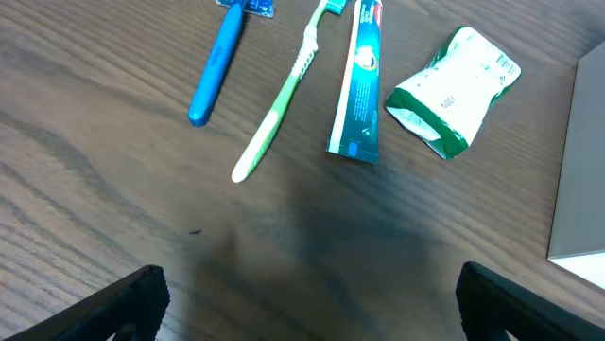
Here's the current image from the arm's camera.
**Question:** if the fingers only open to 2.1 cm, is the green Dettol soap packet too wide for them? (Y/N)
**Answer:** Y

**Question:** Without touching the camera, which way should the green Dettol soap packet be moved sideways so that it's centred horizontally in the frame?
**Answer:** Left

**Question:** How do I get the toothpaste tube seen at (354, 138) to the location of the green Dettol soap packet seen at (440, 102)? Answer in camera directions: left/right, up/down, forward/back. Give it in cm.
**Answer:** 5.0 cm to the right, 2.1 cm up, 0.9 cm back

